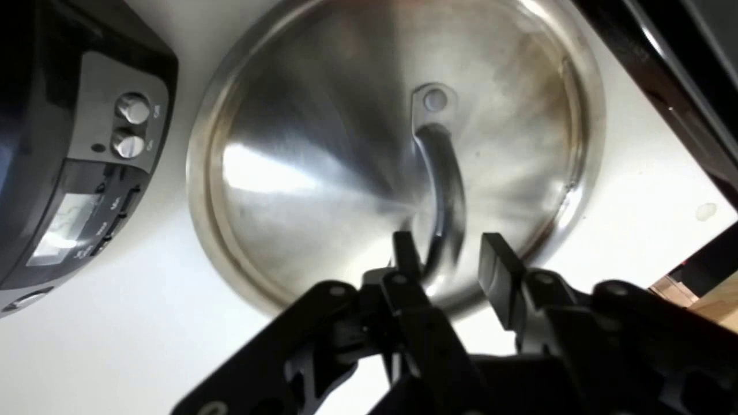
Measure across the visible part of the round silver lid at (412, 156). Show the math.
Real span ≈ 19.0 cm
Edge pixels: (188, 156), (599, 156)
Span in the image = 599 - 188 = 411 px
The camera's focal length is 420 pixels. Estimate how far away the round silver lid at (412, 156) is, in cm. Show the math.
Distance from the camera = focal length × real span / span in the image = 420 × 19.0 / 411 = 19.4 cm
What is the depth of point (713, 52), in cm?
16.8
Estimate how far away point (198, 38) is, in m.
0.16
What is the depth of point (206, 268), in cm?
20.8
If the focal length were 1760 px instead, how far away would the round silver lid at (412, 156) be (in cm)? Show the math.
Distance from the camera = focal length × real span / span in the image = 1760 × 19.0 / 411 = 81.4 cm
